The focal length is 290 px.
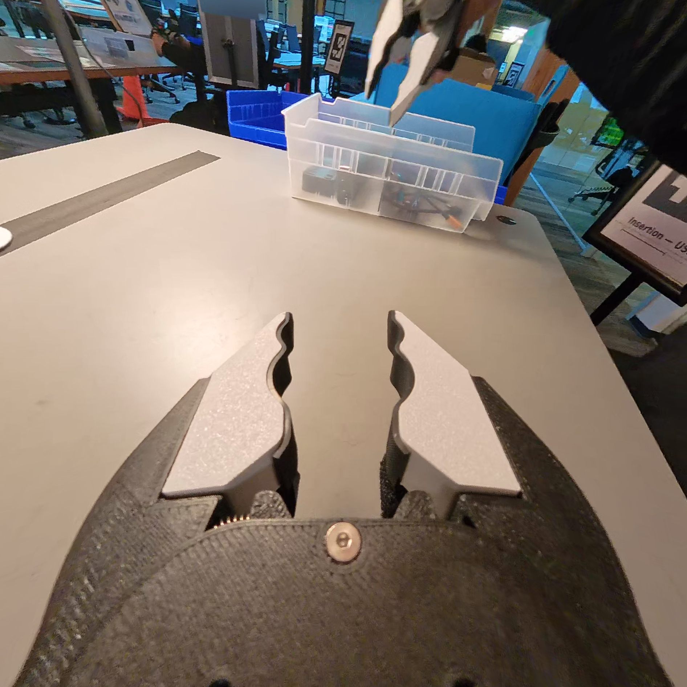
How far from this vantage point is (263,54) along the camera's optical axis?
60.65 inches

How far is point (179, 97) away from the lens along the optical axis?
13.734ft

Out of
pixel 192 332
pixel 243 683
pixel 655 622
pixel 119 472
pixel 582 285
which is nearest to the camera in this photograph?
pixel 243 683

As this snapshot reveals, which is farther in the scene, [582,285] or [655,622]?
[582,285]

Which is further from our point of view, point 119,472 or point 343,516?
point 343,516

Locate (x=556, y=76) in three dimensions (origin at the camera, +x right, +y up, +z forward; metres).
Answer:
(0.523, 0.655, 0.723)

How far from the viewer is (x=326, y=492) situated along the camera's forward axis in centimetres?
16.7

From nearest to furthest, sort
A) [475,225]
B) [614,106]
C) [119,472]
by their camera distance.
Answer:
[119,472] < [614,106] < [475,225]

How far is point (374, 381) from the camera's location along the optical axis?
8.93 inches

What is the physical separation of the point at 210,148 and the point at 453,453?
0.663 m

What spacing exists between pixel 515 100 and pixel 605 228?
339mm

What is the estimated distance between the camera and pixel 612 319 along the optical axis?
195.3cm

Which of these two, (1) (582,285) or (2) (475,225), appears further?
(1) (582,285)

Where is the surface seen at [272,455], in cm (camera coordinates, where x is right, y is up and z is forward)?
(-1.7, -2.7, 6.9)

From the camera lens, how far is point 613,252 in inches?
22.91

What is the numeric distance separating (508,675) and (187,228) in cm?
39.9

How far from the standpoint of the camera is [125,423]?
0.176 meters

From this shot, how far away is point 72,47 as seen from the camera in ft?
1.466

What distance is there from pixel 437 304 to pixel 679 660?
263 millimetres

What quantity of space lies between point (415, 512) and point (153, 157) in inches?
24.16

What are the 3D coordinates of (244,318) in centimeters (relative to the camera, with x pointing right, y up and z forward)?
(-8.5, 2.1, 25.2)

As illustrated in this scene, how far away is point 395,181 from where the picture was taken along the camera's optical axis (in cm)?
40.2

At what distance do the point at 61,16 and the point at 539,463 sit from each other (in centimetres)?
76.2
